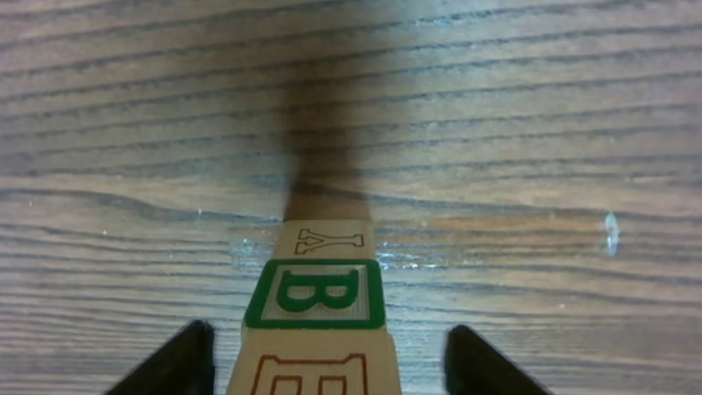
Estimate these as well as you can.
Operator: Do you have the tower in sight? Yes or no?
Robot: Yes
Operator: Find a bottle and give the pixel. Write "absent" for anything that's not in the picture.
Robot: absent
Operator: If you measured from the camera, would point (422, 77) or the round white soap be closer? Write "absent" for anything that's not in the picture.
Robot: absent
